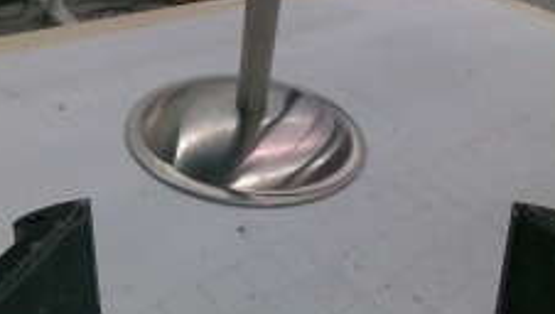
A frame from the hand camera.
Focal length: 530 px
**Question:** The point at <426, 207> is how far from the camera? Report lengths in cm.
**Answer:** 29.8 centimeters.

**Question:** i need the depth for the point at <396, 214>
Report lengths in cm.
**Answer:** 28.9 centimeters.

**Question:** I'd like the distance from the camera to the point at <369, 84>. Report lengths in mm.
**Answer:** 416 millimeters.

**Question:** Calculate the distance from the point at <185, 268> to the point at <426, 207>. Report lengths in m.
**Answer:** 0.140 meters.

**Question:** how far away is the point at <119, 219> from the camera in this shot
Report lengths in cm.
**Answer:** 25.6 centimeters.

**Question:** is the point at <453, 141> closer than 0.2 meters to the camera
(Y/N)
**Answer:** N.

